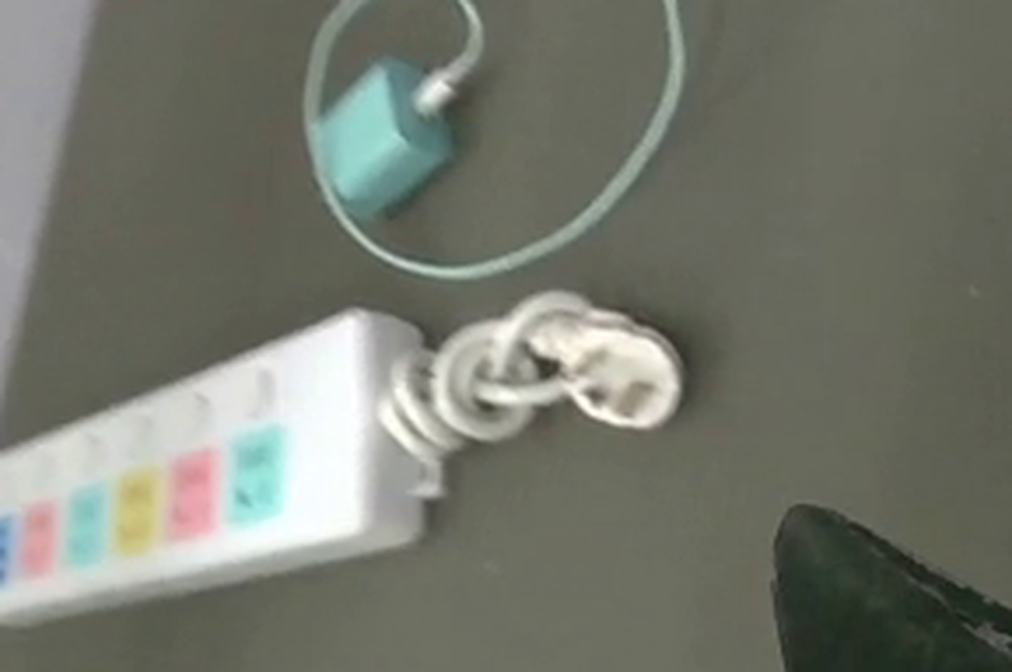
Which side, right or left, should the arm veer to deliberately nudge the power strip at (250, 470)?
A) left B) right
A
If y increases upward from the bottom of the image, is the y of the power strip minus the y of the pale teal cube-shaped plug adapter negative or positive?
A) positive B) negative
B
